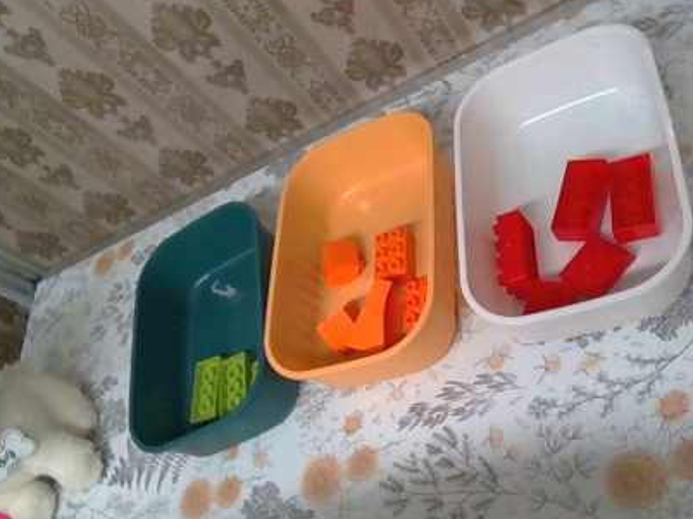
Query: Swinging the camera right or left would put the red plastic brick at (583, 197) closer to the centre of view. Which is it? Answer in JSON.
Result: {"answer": "right"}
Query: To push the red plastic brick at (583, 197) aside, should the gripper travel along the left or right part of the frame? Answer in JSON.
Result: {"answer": "right"}
